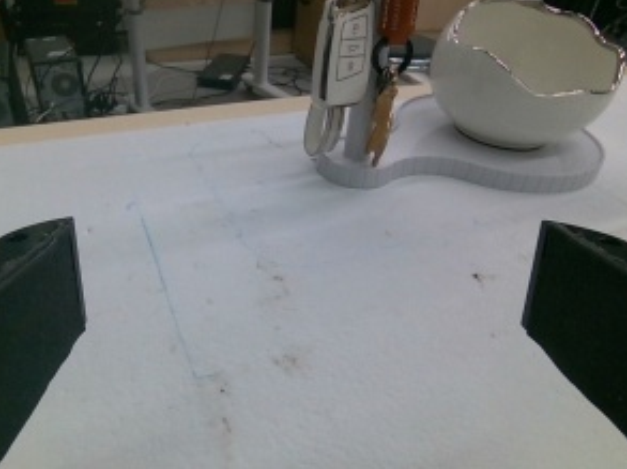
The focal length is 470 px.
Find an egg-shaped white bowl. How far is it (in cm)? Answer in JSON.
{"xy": [525, 65], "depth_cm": 40.2}
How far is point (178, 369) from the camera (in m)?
0.21
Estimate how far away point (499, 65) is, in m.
0.32
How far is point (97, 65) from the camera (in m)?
2.57
